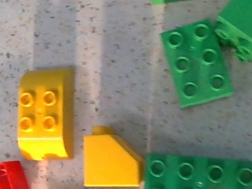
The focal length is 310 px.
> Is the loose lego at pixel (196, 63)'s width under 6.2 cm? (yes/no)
Yes.
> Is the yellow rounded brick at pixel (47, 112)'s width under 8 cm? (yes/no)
Yes.
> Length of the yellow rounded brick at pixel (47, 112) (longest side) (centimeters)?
6.1 cm.
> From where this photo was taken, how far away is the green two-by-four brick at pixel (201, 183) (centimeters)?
17.2 cm.
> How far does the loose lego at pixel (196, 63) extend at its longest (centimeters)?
4.8 cm.
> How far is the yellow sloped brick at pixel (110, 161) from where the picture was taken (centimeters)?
17.3 cm.
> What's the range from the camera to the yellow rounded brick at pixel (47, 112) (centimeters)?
19.8 cm.
